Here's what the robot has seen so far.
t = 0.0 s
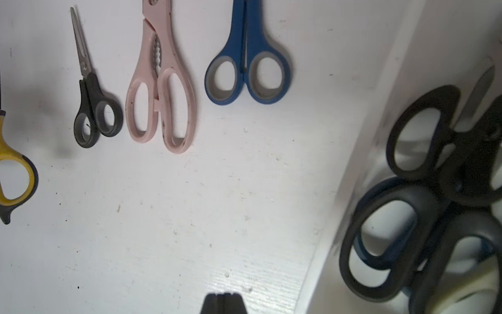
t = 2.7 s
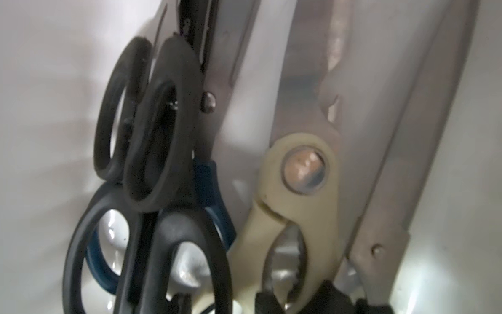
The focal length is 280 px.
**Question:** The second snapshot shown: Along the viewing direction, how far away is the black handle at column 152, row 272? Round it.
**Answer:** Looks like 0.10 m.

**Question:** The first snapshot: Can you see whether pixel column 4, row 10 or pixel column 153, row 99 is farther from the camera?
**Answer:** The farther one is pixel column 4, row 10.

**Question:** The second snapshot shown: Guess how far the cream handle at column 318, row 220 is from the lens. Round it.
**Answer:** 0.10 m, roughly.

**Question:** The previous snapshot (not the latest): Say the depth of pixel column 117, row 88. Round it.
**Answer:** Around 0.26 m.

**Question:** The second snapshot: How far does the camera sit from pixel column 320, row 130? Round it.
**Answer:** It's about 0.10 m away.

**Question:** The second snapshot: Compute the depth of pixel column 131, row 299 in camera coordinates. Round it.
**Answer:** Close to 0.10 m.

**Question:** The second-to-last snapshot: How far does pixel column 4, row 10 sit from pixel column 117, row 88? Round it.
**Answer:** Roughly 0.23 m in a straight line.

